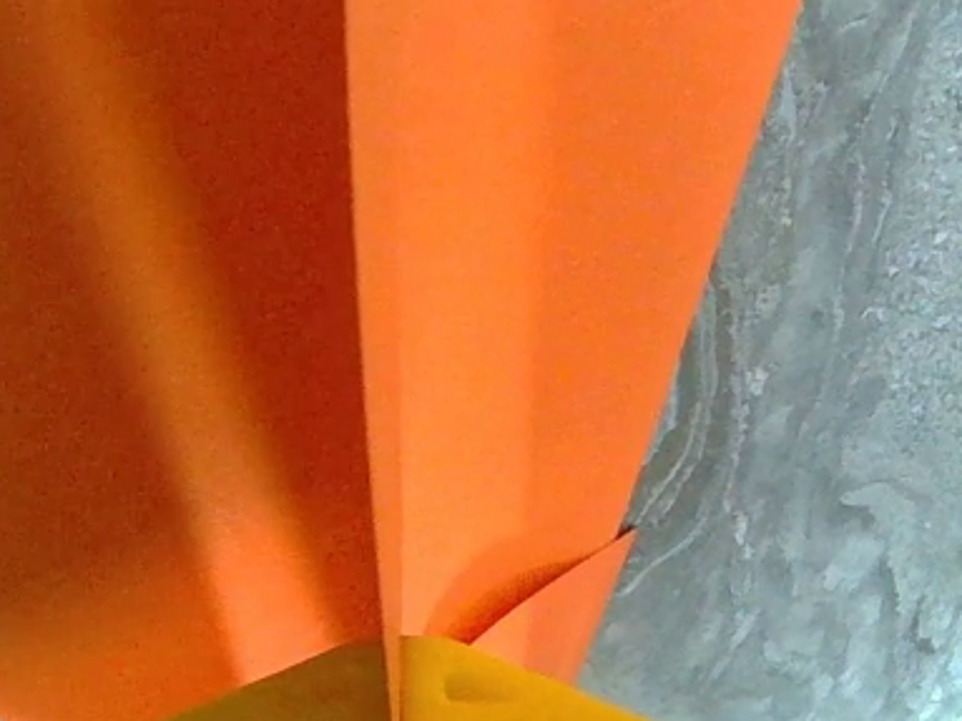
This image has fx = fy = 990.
Vertical offset of the orange paper seen at [383, 31] w.r.t. gripper axis, gripper frame. -> Offset is 5.7 centimeters up.
Forward distance along the gripper's axis, fingertips to the orange paper seen at [383, 31]? -> Roughly 2.4 centimeters ahead of the tips.
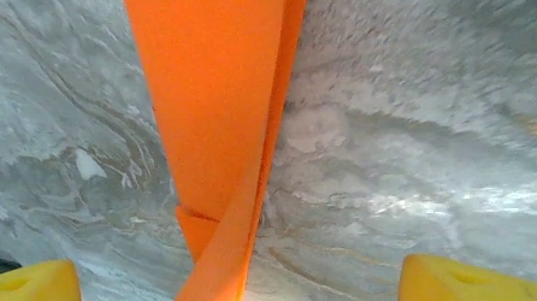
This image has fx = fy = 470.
Vertical offset of the thin orange paper sheet seen at [216, 29] w.r.t. gripper axis, gripper frame. -> Offset is 2.8 centimeters up.
Forward distance along the gripper's axis, fingertips to the thin orange paper sheet seen at [216, 29]? -> Roughly 8.1 centimeters ahead of the tips.
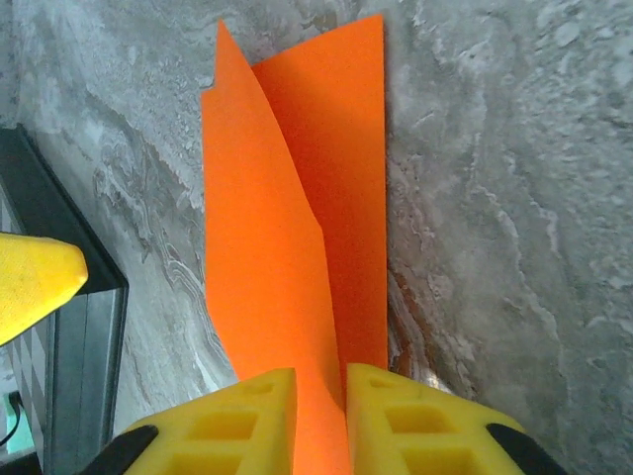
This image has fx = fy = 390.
Vertical offset of the orange paper seen at [293, 124] w.r.t. gripper axis, gripper frame. -> Offset is 5.2 centimeters up.
Forward distance along the gripper's axis, fingertips to the orange paper seen at [293, 124]? -> Roughly 5.8 centimeters ahead of the tips.
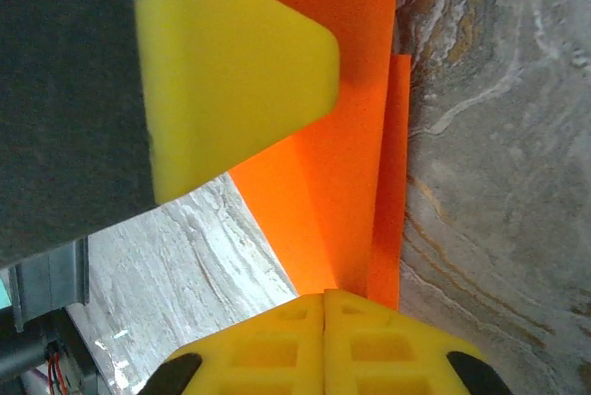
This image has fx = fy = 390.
Vertical offset of the bright orange paper seen at [331, 228] w.r.t. gripper axis, gripper frame. -> Offset is 1.6 centimeters up.
Forward distance along the gripper's axis, fingertips to the bright orange paper seen at [331, 228]? -> Roughly 1.1 centimeters ahead of the tips.
